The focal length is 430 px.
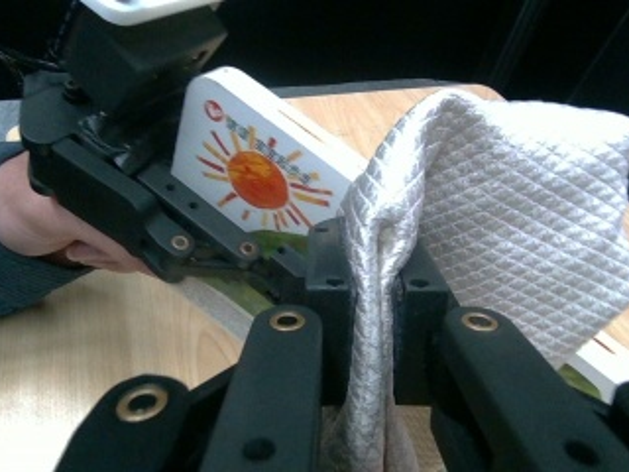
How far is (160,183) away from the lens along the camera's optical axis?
14.4cm

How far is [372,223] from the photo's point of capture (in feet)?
0.271

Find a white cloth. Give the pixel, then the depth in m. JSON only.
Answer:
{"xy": [500, 217], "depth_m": 0.095}

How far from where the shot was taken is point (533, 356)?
0.062 m

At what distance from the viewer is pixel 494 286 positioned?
0.333 feet

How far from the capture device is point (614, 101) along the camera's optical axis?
124.1cm

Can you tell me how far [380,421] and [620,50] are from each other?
1488mm

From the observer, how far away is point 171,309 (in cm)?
29.6

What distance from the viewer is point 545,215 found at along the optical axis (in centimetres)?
9.3

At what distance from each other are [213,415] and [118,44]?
0.106 metres

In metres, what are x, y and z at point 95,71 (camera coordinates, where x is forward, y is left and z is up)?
(0.129, 0.067, 0.050)

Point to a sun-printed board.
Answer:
(260,176)

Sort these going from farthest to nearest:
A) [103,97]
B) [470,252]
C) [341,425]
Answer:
[103,97], [470,252], [341,425]

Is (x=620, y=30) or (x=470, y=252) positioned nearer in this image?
(x=470, y=252)

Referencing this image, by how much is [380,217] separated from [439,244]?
0.027 metres

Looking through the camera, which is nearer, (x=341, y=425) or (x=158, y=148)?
(x=341, y=425)

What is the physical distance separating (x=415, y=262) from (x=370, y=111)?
463mm

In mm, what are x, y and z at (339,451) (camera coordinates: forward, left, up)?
(79, -5, -40)

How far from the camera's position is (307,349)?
65 mm
